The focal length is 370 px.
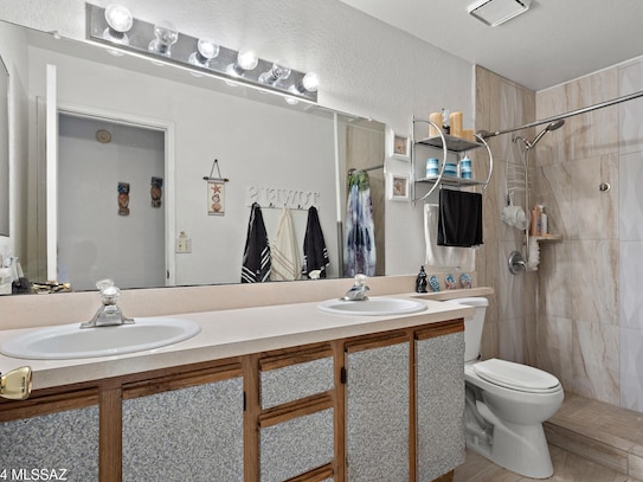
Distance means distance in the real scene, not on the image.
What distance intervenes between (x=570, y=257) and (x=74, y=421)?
3.07 meters

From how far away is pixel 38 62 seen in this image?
132 centimetres

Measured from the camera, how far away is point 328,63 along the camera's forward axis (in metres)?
1.94

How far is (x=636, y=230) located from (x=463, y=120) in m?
1.36

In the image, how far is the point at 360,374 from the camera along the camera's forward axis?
4.31 feet

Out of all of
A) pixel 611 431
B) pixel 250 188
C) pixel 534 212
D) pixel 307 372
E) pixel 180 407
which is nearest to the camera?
pixel 180 407

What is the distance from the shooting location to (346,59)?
2.00 m

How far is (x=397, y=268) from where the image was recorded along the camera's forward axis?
2163 millimetres

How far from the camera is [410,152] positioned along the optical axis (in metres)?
2.24

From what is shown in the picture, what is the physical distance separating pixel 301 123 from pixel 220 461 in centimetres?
145

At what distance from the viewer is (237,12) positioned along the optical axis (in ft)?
5.56

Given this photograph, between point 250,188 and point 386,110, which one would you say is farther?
point 386,110

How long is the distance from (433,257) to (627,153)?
1.54 m

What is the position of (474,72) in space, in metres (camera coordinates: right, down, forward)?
(1.07, -1.17, 2.56)

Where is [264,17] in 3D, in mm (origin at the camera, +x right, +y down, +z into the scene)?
(-260, -1039, 1765)

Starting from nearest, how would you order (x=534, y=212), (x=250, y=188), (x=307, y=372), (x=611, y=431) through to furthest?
1. (x=307, y=372)
2. (x=250, y=188)
3. (x=611, y=431)
4. (x=534, y=212)

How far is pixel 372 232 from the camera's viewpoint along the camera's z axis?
2069 mm

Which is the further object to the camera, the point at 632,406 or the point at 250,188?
the point at 632,406

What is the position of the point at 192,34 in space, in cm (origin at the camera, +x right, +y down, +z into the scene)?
(-53, -86, 160)

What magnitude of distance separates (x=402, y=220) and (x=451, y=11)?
3.84 ft

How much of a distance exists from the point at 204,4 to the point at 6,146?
94 centimetres

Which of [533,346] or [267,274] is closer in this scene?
[267,274]

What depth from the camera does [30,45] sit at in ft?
4.32
